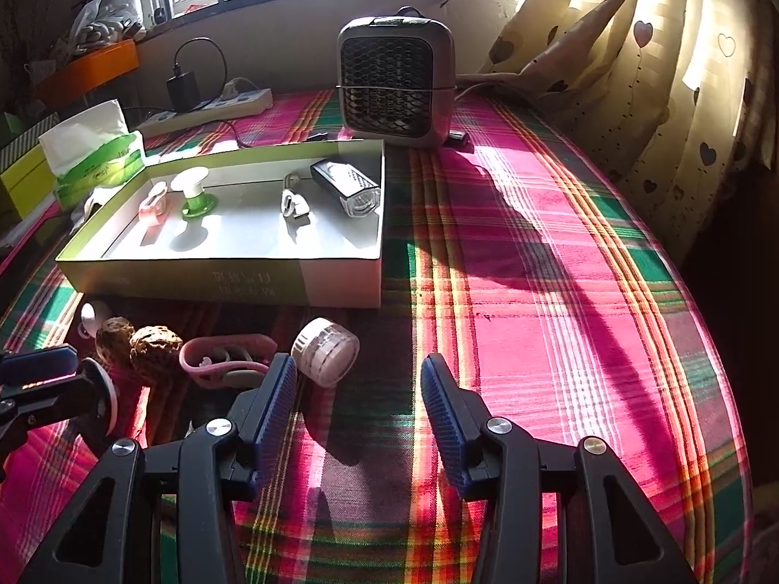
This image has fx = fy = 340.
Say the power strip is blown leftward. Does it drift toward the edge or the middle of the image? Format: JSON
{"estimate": "the edge"}
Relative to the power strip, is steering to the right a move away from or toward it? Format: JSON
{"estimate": "away from"}
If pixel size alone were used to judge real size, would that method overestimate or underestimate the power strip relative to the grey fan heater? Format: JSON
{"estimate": "underestimate"}
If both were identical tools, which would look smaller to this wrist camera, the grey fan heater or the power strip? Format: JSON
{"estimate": "the power strip"}
